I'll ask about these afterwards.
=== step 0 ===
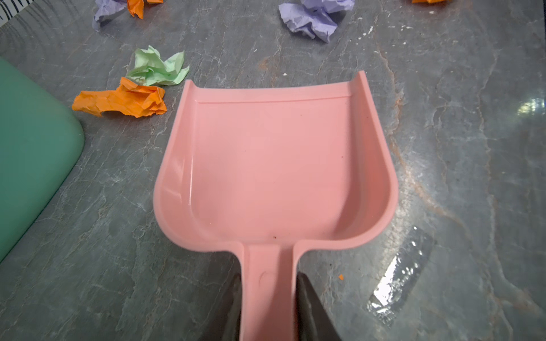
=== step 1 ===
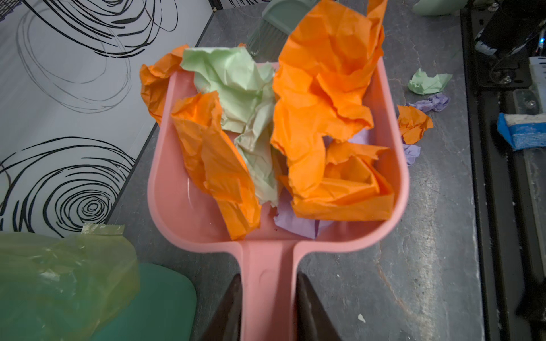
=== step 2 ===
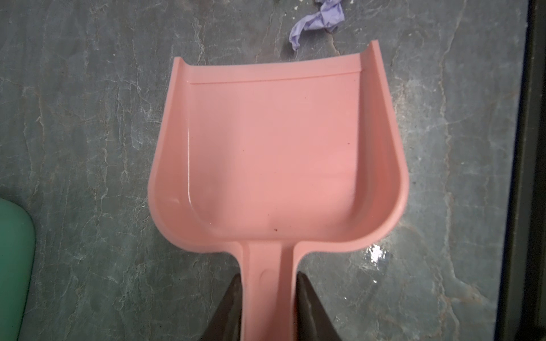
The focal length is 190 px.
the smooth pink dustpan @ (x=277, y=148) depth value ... 135 millimetres.
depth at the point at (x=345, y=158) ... 128 millimetres.
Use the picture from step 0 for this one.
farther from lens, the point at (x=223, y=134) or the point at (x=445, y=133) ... The point at (x=445, y=133).
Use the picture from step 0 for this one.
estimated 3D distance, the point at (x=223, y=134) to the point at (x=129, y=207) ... 111 millimetres.
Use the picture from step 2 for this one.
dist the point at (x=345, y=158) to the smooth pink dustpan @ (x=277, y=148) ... 46 millimetres.
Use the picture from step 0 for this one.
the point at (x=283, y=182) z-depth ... 136 millimetres.
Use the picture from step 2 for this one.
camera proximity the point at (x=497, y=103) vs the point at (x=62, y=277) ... The point at (x=497, y=103).
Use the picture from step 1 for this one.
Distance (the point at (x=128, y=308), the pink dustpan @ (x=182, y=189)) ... 186 millimetres.
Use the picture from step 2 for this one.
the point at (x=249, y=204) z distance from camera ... 130 millimetres.
